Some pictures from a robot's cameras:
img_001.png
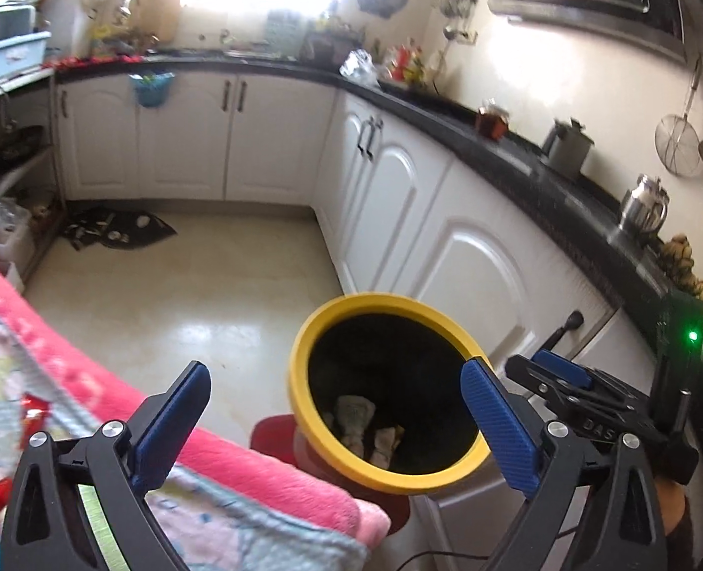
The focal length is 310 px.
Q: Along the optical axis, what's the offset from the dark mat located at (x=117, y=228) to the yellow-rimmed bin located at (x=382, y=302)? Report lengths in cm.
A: -62.9cm.
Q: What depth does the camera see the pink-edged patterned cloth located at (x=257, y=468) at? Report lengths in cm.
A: 18.6cm.
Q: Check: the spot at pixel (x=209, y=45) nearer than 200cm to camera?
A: Yes.
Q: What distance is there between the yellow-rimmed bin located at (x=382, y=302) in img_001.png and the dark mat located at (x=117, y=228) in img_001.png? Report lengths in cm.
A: 127.3cm.
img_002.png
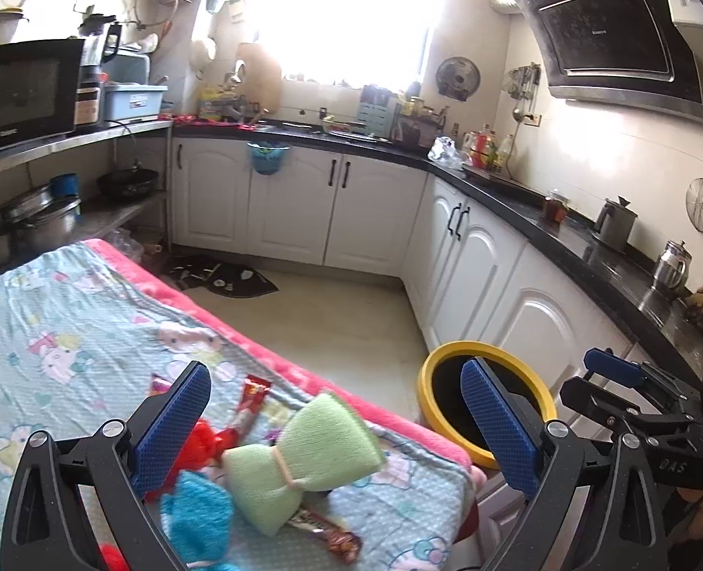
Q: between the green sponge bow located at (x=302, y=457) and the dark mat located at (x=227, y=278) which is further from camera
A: The dark mat.
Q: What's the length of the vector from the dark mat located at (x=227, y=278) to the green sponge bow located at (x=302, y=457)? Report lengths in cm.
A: 138.7cm.
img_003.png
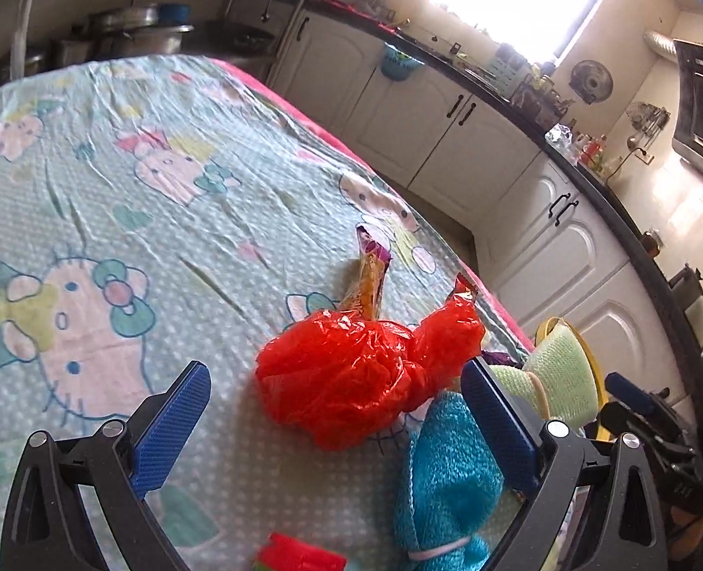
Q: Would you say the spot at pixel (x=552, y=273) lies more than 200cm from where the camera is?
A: No.
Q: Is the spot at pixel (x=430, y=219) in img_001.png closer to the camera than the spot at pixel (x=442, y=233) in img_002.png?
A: Yes.
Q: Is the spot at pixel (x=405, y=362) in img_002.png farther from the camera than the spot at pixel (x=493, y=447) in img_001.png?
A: Yes.
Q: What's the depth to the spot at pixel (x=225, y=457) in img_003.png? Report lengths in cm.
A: 11.2cm.
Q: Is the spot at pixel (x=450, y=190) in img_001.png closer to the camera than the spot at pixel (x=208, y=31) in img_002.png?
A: Yes.
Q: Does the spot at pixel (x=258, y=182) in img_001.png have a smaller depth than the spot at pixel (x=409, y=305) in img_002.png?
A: Yes.
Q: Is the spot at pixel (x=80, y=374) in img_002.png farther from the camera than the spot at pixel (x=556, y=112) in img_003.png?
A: No.
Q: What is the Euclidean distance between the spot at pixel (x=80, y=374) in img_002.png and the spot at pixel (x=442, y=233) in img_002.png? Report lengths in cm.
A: 120.3cm.
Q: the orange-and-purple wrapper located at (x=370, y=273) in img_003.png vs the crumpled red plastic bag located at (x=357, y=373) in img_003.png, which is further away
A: The orange-and-purple wrapper.
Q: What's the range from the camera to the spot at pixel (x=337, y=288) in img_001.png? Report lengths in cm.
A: 122.0cm.
